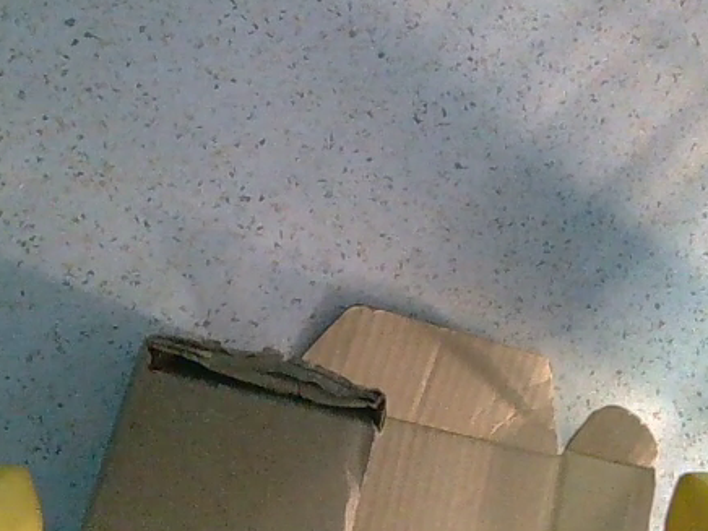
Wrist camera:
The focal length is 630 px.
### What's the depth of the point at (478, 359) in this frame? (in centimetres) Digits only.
31.0

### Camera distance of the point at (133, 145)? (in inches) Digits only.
10.7

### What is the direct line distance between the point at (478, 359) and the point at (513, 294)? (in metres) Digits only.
0.043

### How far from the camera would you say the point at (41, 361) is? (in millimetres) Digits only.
252

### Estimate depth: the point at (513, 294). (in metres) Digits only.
0.330

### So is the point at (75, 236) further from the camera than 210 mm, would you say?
yes

